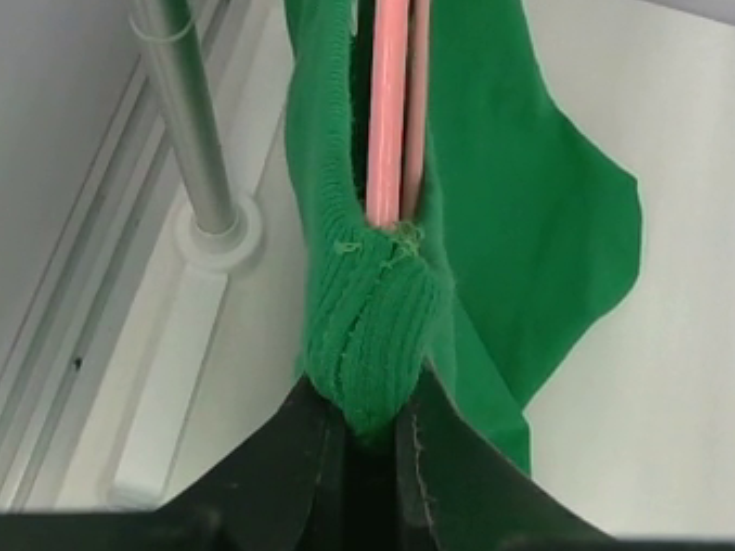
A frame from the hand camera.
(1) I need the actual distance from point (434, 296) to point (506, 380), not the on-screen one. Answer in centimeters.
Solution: Approximately 42.7 cm.
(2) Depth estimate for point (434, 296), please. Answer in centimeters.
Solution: Approximately 11.0 cm.
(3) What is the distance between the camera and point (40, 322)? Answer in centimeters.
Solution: Roughly 55.8 cm from the viewpoint.
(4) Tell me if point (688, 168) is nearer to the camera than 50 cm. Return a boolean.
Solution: False
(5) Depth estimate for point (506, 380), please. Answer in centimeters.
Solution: Roughly 52.5 cm.
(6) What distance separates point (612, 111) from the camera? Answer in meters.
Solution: The camera is 0.601 m from point (612, 111).
